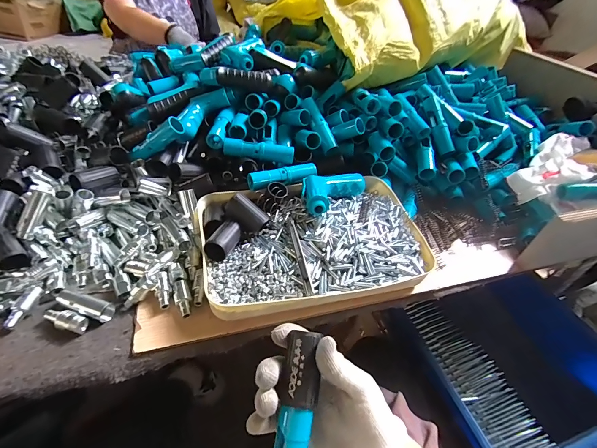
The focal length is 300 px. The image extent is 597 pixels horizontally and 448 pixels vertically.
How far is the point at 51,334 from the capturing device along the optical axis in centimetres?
36.9

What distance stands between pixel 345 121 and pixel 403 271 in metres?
0.321

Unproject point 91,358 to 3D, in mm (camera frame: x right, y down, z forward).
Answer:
(-240, 156, 352)

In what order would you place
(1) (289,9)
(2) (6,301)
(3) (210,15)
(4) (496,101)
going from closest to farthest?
(2) (6,301)
(4) (496,101)
(1) (289,9)
(3) (210,15)

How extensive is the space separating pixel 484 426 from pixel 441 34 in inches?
30.95

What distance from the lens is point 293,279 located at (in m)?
0.398

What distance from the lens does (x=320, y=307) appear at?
1.373ft

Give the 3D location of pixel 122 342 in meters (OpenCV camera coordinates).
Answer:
(-0.213, 0.143, 0.366)

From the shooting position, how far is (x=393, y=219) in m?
0.476

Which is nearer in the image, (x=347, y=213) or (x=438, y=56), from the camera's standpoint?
(x=347, y=213)

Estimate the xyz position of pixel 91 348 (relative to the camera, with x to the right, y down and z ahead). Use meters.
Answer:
(-0.247, 0.148, 0.361)

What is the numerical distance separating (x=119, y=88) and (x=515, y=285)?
91.4cm

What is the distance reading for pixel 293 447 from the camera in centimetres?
24.7

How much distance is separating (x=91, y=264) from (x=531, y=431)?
30.95 inches

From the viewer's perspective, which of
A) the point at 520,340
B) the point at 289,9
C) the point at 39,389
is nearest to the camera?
the point at 39,389

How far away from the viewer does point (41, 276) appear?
0.402m

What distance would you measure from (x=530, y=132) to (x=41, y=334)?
948 mm

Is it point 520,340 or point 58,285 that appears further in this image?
point 520,340

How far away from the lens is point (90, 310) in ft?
1.248

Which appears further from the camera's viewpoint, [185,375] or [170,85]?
[185,375]

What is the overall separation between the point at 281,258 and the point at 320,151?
0.240 metres

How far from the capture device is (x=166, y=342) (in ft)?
1.206

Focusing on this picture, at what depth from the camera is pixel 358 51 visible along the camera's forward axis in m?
0.566
